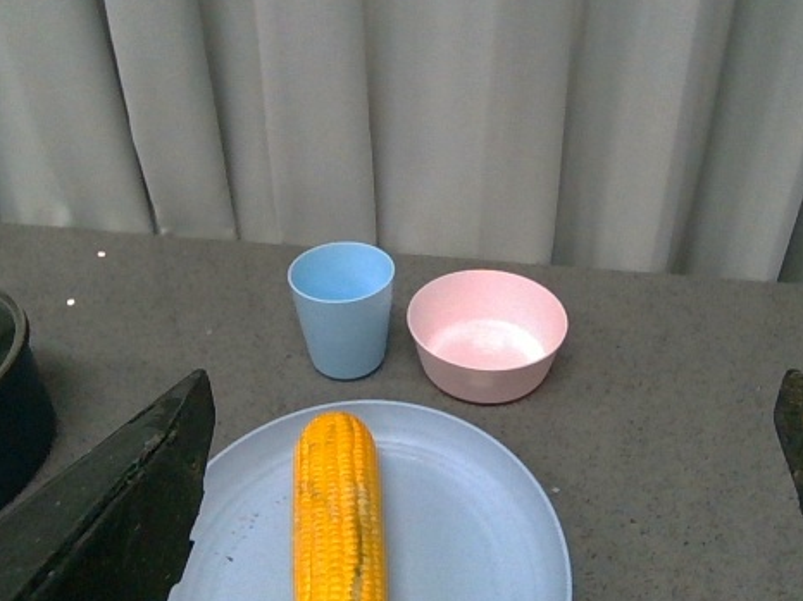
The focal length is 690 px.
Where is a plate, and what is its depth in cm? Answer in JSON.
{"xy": [476, 539], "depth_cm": 39.4}
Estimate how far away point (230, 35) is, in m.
0.599
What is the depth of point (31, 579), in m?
0.062
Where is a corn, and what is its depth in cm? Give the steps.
Location: (338, 488)
Endpoints: (295, 525), (381, 525)
Size in pixels = 381 - 295 = 86 px
True size: about 4.5 cm
Depth = focal length * true size / size in pixels = 690 * 4.5 / 86 = 36.1 cm
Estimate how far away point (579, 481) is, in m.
0.439
